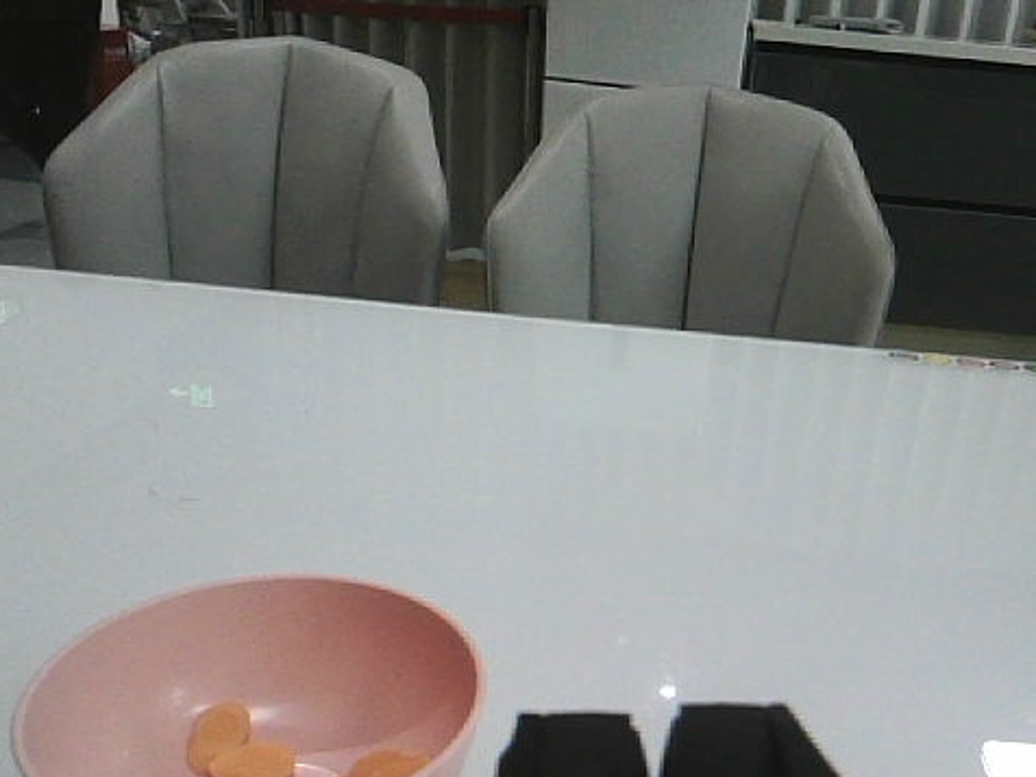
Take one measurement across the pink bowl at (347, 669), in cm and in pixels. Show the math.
Physical size ≈ 12.9 cm
Edge pixels: (14, 745), (466, 745)
Apparent size = 466 - 14 = 452 px
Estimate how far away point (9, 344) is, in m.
0.75
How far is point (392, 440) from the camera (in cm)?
65.9
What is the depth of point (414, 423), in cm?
68.7
